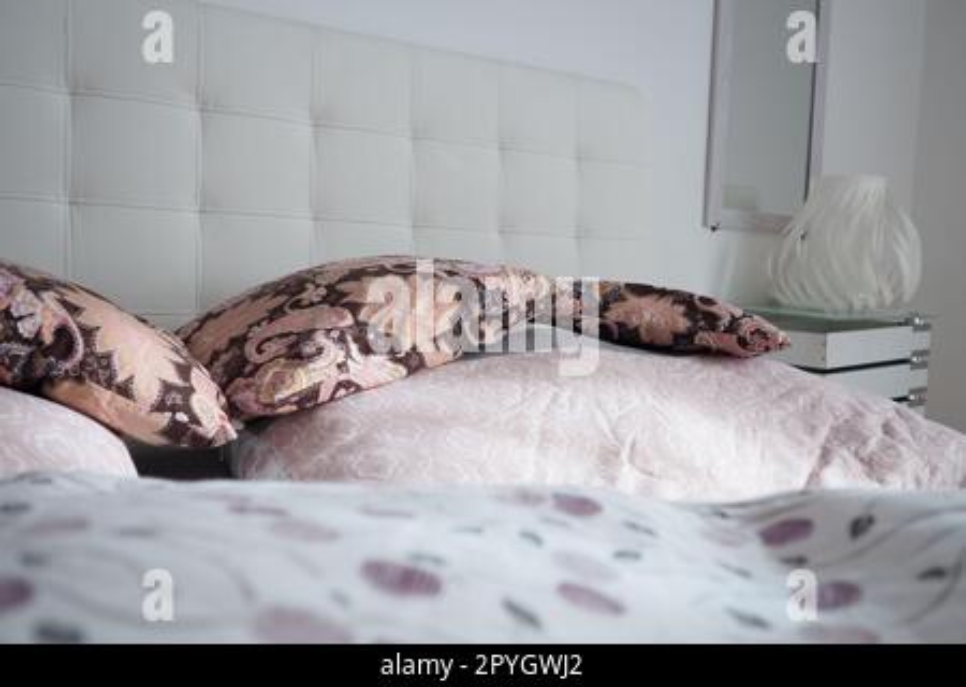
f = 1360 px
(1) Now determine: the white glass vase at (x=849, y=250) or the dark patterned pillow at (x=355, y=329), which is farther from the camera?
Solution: the white glass vase
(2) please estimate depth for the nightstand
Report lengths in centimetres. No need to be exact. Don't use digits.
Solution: two hundred seventeen centimetres
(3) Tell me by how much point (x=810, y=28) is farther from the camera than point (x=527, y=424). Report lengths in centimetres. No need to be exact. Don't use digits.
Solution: ninety-eight centimetres
